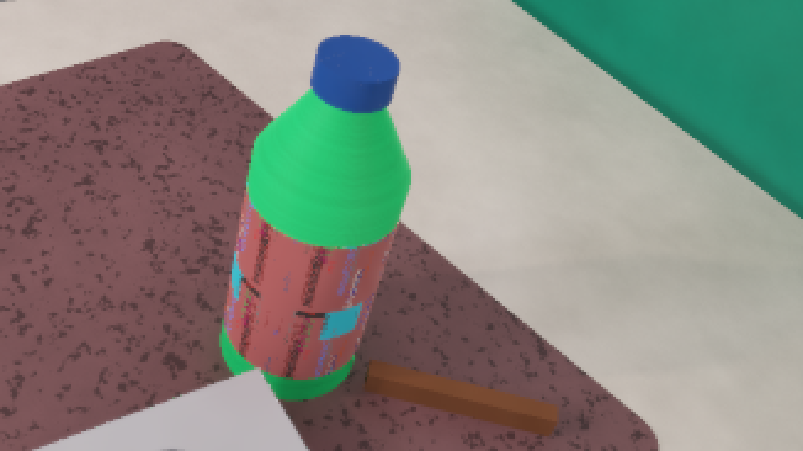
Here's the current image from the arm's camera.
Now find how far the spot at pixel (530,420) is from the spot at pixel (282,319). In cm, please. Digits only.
12
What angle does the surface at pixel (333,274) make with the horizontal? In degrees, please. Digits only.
90
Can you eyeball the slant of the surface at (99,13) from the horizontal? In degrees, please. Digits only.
0
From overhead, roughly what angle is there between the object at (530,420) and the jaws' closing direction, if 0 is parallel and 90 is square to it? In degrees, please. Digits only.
7
